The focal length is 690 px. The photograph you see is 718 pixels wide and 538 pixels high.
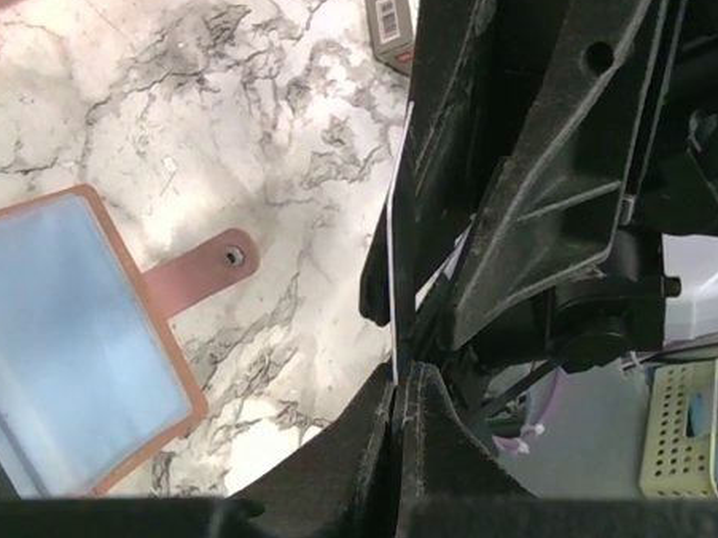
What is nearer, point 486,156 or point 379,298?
point 379,298

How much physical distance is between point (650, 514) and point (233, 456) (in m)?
0.296

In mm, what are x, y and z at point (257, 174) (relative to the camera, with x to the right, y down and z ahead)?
(-51, -48, 364)

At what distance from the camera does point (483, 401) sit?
47.9 centimetres

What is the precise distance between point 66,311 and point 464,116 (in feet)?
0.520

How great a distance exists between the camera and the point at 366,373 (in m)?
0.399

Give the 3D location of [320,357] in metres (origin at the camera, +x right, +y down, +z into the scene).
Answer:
(-0.019, 0.047, 0.370)

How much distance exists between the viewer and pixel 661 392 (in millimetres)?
805

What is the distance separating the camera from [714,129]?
0.280 m

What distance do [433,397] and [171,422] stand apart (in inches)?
7.26

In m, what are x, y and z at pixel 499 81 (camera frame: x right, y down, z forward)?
(0.039, -0.052, 0.191)

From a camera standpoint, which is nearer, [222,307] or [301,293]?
[222,307]

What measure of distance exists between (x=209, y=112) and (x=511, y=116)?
0.652 ft

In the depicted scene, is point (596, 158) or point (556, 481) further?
point (556, 481)

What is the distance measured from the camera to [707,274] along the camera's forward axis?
37.2 centimetres

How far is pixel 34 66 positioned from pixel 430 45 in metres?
0.173

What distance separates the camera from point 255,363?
33.4 centimetres

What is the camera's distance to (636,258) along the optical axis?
0.391 metres

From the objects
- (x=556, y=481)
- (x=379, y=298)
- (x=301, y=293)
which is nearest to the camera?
(x=379, y=298)

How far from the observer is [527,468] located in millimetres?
521

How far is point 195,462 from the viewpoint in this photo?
29.5 centimetres

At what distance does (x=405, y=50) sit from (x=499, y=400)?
0.247 metres

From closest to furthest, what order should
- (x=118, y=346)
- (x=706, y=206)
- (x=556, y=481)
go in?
(x=118, y=346)
(x=706, y=206)
(x=556, y=481)
